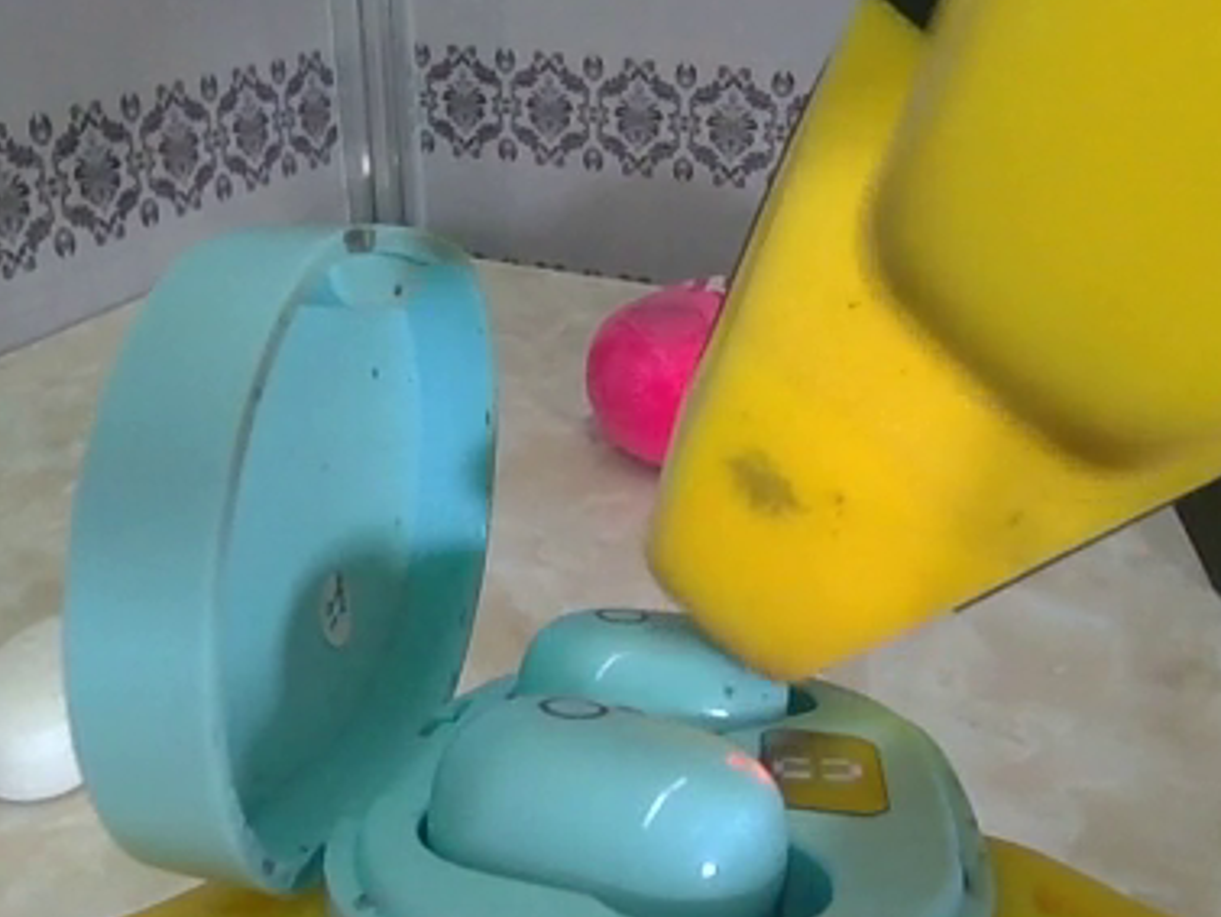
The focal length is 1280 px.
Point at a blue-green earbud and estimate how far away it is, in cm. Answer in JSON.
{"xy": [636, 811], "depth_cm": 6.8}
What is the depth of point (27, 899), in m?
0.300
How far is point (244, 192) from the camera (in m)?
0.746
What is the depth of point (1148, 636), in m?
0.406
